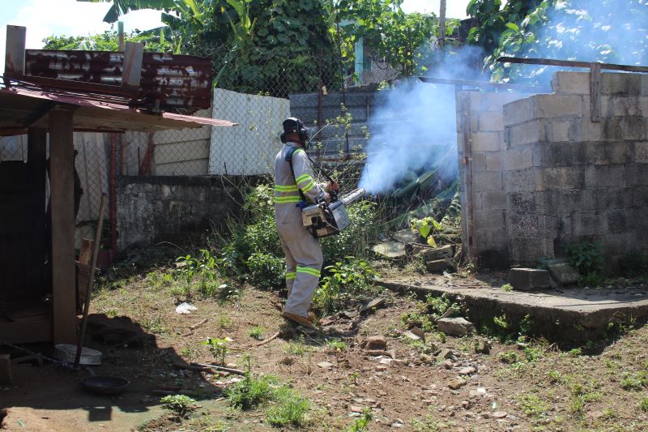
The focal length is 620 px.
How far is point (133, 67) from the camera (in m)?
5.418
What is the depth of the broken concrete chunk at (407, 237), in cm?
896.1
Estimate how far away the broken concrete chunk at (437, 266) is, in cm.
808.6
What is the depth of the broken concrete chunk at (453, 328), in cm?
620.7
